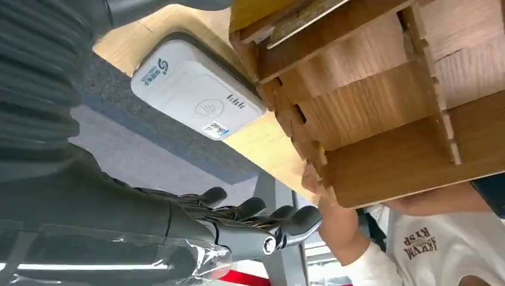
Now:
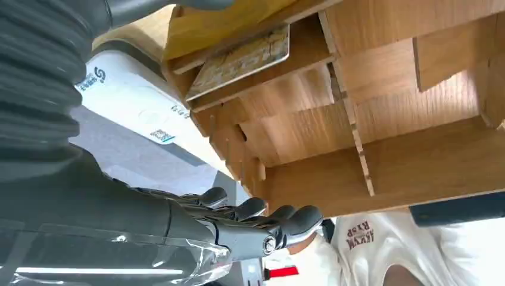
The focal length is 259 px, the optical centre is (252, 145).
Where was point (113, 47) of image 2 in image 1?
[176, 37]
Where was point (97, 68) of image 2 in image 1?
[161, 59]
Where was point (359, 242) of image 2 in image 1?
[420, 251]
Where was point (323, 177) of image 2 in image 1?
[394, 153]
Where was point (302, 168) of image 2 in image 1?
[367, 147]
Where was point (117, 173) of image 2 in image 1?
hidden
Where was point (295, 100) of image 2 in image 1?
[361, 64]
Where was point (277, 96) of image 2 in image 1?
[341, 62]
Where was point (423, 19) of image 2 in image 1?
out of view
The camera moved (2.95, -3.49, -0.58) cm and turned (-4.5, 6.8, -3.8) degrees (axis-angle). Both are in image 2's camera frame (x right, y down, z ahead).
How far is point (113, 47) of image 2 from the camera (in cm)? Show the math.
Match in image 1: (176, 37)
Lens distortion: small
Corrected for the turn = (176, 37) rotated by (4.5, -6.8, 3.8) degrees = (146, 1)
Shift in y = 1 - 47 = -46 px
Pixels from centre = 1 - 145 = -144 px
Depth = (focal length × move down - pixels from centre × move ahead) / shift = (259 × (-3.49) - (-144) × (-0.58)) / (-46) = (-903.91 - 83.52) / (-46) = -987.43 / (-46) = 21.5 cm
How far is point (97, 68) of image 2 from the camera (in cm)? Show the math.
Match in image 1: (161, 59)
Lens distortion: small
Corrected for the turn = (161, 59) rotated by (4.5, -6.8, 3.8) degrees = (128, 23)
Shift in y = 23 - 68 = -45 px
Pixels from centre = 23 - 145 = -122 px
Depth = (focal length × move down - pixels from centre × move ahead) / shift = (259 × (-3.49) - (-122) × (-0.58)) / (-45) = (-903.91 - 70.76) / (-45) = -974.67 / (-45) = 21.7 cm
